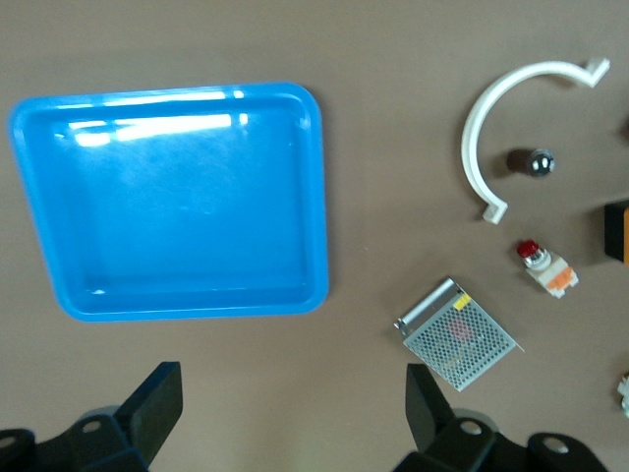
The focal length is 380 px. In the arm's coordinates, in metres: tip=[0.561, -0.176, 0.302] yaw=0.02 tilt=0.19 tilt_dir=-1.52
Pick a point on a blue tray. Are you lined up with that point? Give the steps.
Blue tray: at (319, 197)
Where the gripper would land: (306, 224)
Gap right in the image ≈ 0.016 m
Gap up in the image ≈ 0.035 m
Image right, in the arm's axes = (cos(yaw), sin(yaw)) = (cos(0.02), sin(0.02)) = (1.000, 0.020)
Image up, in the arm's axes = (-sin(yaw), cos(yaw)) = (-0.020, 1.000)
Move = gap right * image right + gap up * image up = 0.016 * (1.000, 0.020) + 0.035 * (-0.020, 1.000) = (0.015, 0.035) m
New position = tip + move = (0.561, -0.176) + (0.015, 0.035) = (0.576, -0.141) m
Length of the move = sqrt(0.015^2 + 0.035^2) = 0.038 m
Lined up (within 0.02 m)? 0.038 >= 0.02, so no
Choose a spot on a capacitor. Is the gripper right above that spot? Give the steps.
Capacitor: at (531, 163)
Where the gripper would land: (306, 224)
Gap right in the image ≈ 0.240 m
Gap up in the image ≈ 0.069 m
Image right, in the arm's axes = (cos(yaw), sin(yaw)) = (cos(0.02), sin(0.02)) = (1.000, 0.020)
Image up, in the arm's axes = (-sin(yaw), cos(yaw)) = (-0.020, 1.000)
Move = gap right * image right + gap up * image up = 0.240 * (1.000, 0.020) + 0.069 * (-0.020, 1.000) = (0.239, 0.074) m
New position = tip + move = (0.561, -0.176) + (0.239, 0.074) = (0.800, -0.102) m
Length of the move = sqrt(0.239^2 + 0.074^2) = 0.250 m
Lined up (within 0.02 m)? 0.250 >= 0.02, so no
